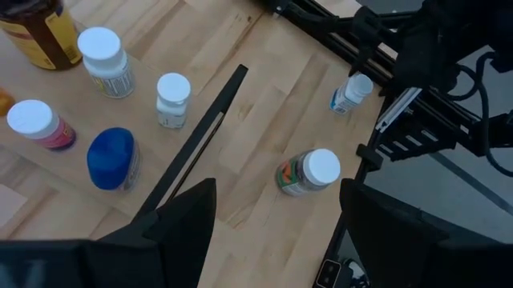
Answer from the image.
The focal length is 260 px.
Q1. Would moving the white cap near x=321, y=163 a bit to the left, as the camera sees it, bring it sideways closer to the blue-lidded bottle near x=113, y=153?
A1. yes

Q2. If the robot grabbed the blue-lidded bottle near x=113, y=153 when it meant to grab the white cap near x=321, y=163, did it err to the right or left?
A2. left

